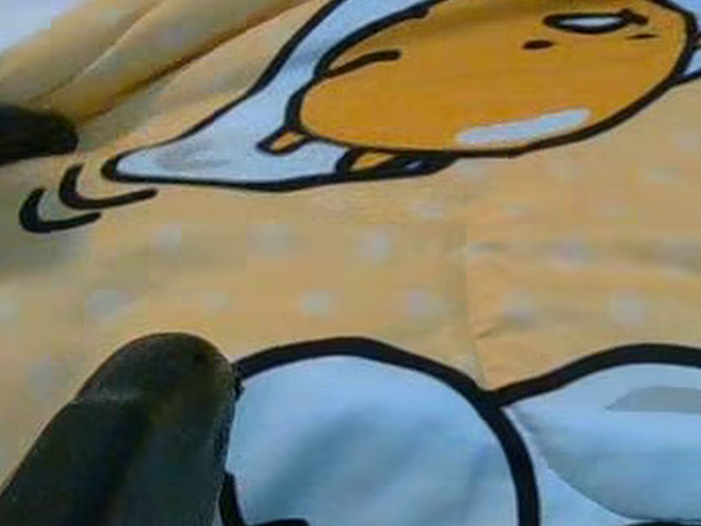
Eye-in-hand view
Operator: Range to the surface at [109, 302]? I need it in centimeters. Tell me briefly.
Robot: The depth is 27.9cm.
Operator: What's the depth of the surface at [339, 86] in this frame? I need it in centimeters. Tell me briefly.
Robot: The surface at [339, 86] sits about 33.2cm away.
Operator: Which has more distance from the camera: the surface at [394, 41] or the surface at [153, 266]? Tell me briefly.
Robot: The surface at [394, 41] lies farther out.
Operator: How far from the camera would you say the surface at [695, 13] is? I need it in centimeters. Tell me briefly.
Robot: Somewhere near 33.9cm.
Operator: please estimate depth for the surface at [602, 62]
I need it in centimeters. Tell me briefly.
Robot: It's roughly 32.3cm from the lens.
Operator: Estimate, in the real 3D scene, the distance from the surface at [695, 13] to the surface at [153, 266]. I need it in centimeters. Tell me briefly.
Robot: I'd say 24.2cm.
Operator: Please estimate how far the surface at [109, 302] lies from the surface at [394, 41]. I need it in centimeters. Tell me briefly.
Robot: My estimate is 15.8cm.
